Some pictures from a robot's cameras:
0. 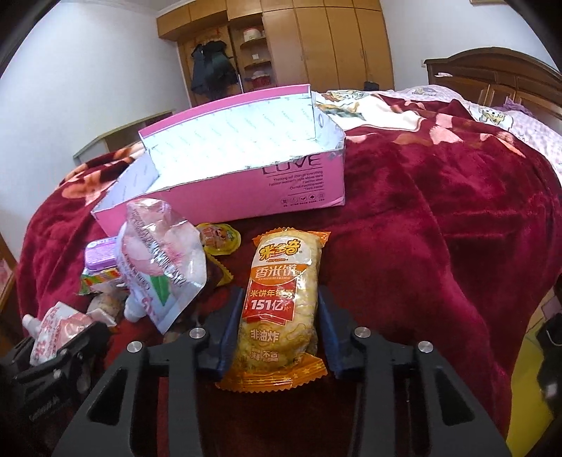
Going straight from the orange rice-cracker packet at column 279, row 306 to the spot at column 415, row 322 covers 68 mm.
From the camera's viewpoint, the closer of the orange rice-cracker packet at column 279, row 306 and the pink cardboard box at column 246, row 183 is the orange rice-cracker packet.
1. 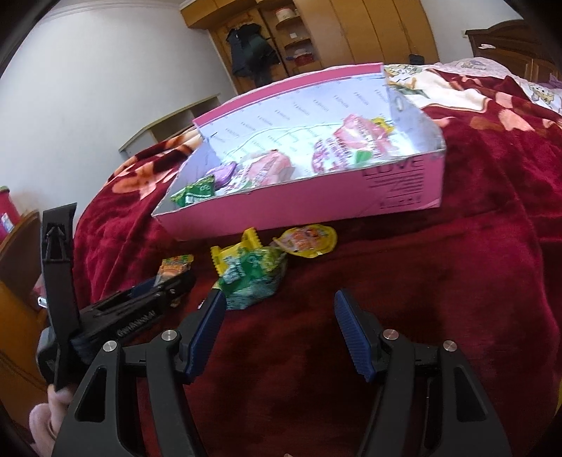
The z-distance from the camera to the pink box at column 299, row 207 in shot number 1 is 163 mm.
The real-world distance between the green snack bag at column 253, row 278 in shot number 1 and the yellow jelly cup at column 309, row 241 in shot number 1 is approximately 51 mm.
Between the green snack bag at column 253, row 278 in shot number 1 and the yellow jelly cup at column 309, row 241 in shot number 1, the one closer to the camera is the green snack bag.
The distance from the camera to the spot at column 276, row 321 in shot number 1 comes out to 138 mm.
